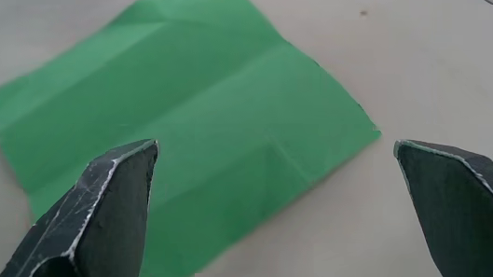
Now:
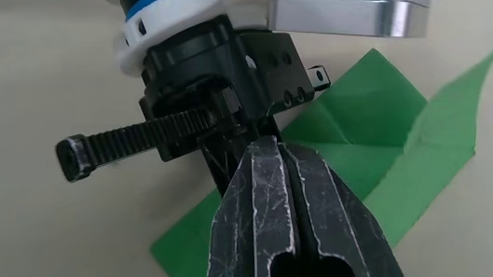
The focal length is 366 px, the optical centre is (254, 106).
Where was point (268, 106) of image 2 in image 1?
moved
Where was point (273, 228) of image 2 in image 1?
on the gripper
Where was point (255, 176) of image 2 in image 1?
on the gripper
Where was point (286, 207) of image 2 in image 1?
on the gripper
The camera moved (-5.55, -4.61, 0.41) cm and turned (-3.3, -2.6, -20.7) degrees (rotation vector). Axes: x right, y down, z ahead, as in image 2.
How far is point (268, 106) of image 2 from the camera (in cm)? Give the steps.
In image 1: it moved, so can't triangulate
Depth ≈ 11.4 cm
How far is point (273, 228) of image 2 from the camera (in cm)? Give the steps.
In image 1: it moves with the camera, so can't triangulate
Depth ≈ 6.1 cm
